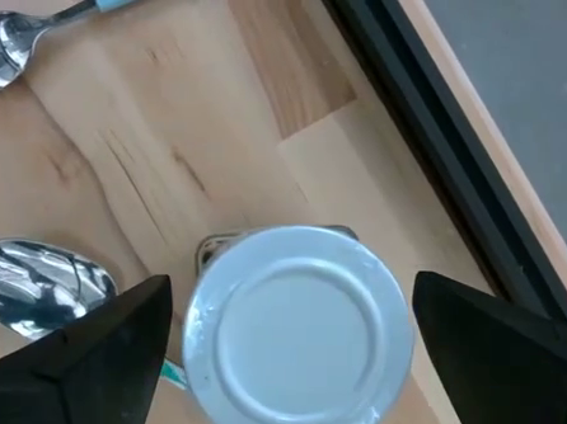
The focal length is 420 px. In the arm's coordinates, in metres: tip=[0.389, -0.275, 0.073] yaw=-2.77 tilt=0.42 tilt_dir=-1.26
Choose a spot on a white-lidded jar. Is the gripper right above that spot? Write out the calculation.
White-lidded jar: pixel (291, 335)
Where the gripper would land: (304, 296)
Offset right in the picture ≈ -0.006 m
Offset up in the picture ≈ -0.004 m
Picture right, in the arm's axes = (cos(yaw), sin(yaw)) = (cos(-2.77), sin(-2.77)) = (-0.932, -0.363)
Picture up, in the arm's axes = (-sin(yaw), cos(yaw)) = (0.363, -0.932)
Move = offset right × picture right + offset up × picture up = -0.006 × (-0.932, -0.363) + (-0.004) × (0.363, -0.932) = (0.004, 0.006) m
Target = tip + move = (0.389, -0.275) + (0.004, 0.006) = (0.393, -0.269) m
Distance to move = √(0.004² + 0.006²) = 0.007 m
Lined up (within 0.02 m)? 0.007 < 0.02, so yes
